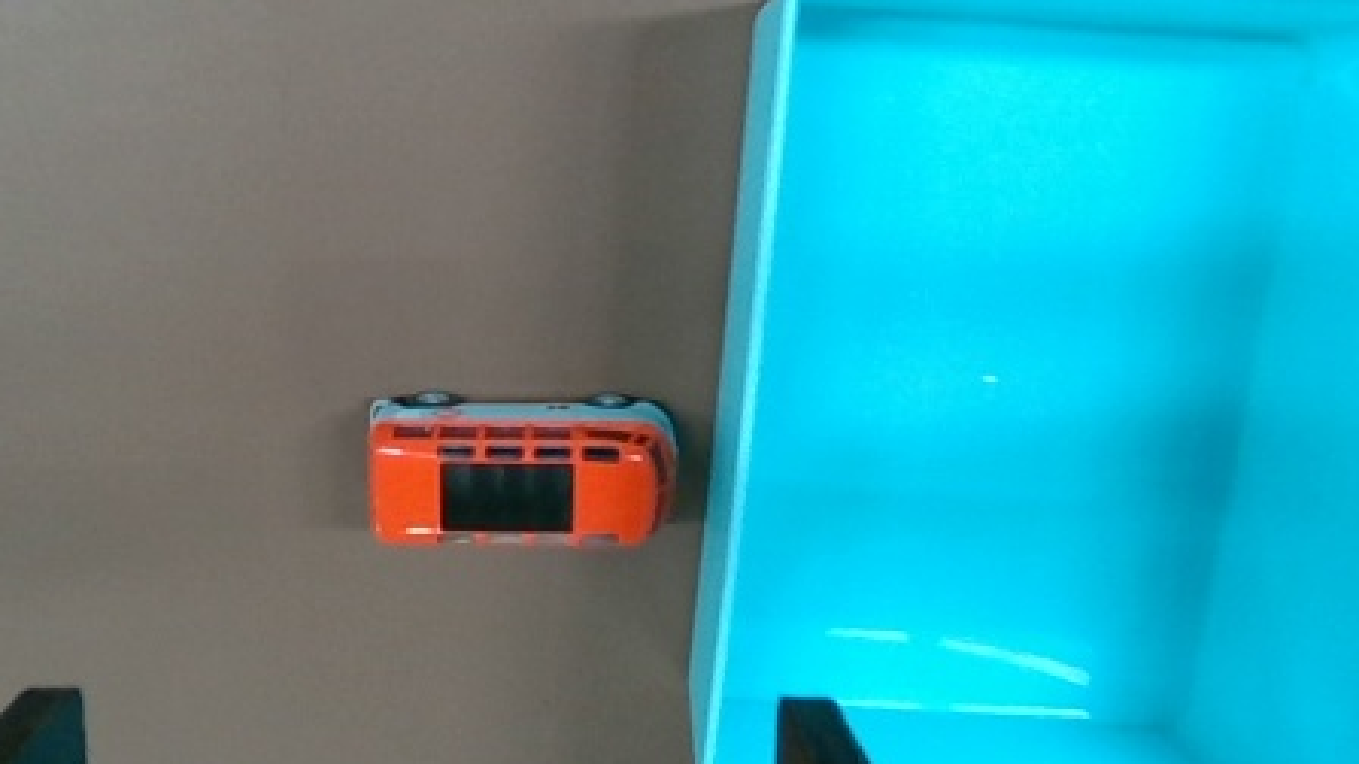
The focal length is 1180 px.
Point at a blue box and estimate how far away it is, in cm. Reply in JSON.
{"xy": [1105, 316], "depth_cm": 47.5}
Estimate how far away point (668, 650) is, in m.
0.51
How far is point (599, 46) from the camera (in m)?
0.46
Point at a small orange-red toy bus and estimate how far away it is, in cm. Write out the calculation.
Pixel: (574, 471)
Edge pixels: (371, 468), (674, 468)
Apparent span = 674 - 371 = 303 px
Physical span ≈ 11.5 cm
Distance = focal length · physical span / apparent span = 1180 · 11.5 / 303 = 44.8 cm
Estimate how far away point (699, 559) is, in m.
0.50
